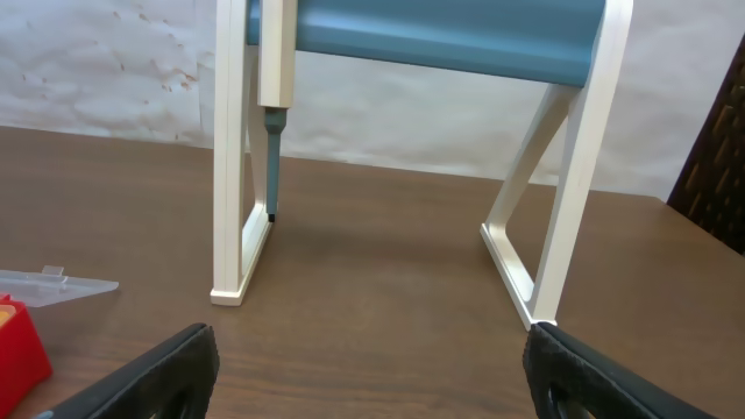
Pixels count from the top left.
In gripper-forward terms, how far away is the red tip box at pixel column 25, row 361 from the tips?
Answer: approx. 3.4 inches
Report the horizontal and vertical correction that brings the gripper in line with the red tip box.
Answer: left 8.5 inches and down 4.7 inches
